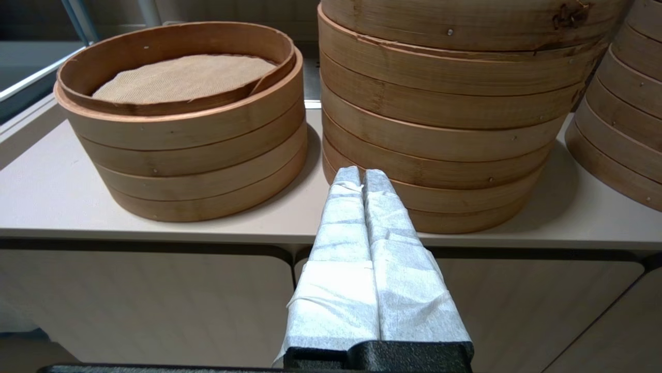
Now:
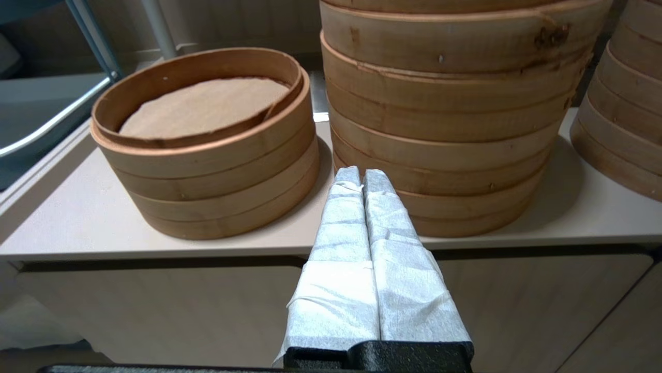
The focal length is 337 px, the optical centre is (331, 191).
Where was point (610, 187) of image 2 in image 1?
[605, 192]
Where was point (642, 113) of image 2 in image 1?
[644, 116]
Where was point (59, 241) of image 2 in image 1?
[12, 215]
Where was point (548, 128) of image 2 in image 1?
[554, 121]
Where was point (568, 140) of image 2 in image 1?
[563, 143]
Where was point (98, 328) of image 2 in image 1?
[54, 315]
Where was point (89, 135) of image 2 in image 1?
[56, 103]
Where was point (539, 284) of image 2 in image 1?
[528, 288]
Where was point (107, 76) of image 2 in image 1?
[84, 46]
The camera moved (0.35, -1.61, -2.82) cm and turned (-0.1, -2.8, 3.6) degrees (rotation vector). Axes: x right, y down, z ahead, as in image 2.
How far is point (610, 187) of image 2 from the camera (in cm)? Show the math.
In image 1: (605, 192)
Lens distortion: small
Corrected for the turn = (605, 192) rotated by (0.1, 2.8, -3.6) degrees = (633, 173)
Parallax in x = 633 - 610 = 23 px
Pixels from centre = 633 - 331 = 302 px
Depth = (focal length * move right - pixels from centre * move ahead) / parallax = (337 * 0.35 - 302 * (-2.82)) / 23 = (117.95 - (-851.64)) / 23 = 969.59 / 23 = 42.2 cm
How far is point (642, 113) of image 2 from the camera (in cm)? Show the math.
In image 1: (644, 116)
Lens distortion: small
Corrected for the turn = (644, 116) rotated by (0.1, 2.8, -3.6) degrees = (671, 91)
Parallax in x = 671 - 642 = 29 px
Pixels from centre = 671 - 331 = 340 px
Depth = (focal length * move right - pixels from centre * move ahead) / parallax = (337 * 0.35 - 340 * (-2.82)) / 29 = (117.95 - (-958.8)) / 29 = 1076.75 / 29 = 37.1 cm
